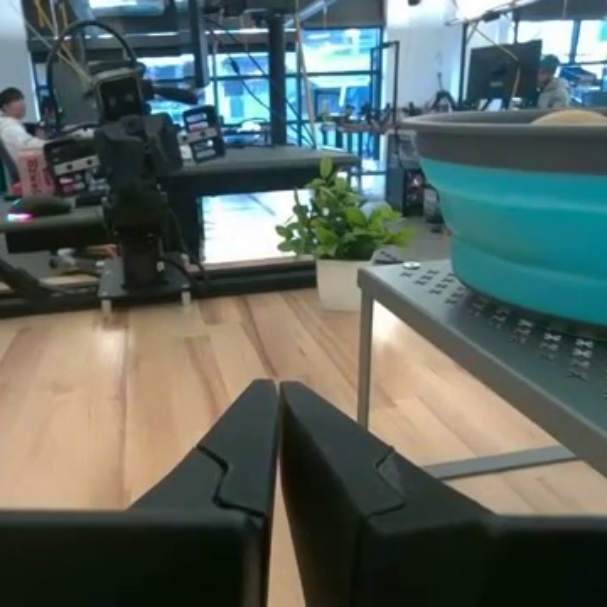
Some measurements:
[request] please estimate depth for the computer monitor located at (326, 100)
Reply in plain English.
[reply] The range from the camera to the computer monitor located at (326, 100) is 4409mm.
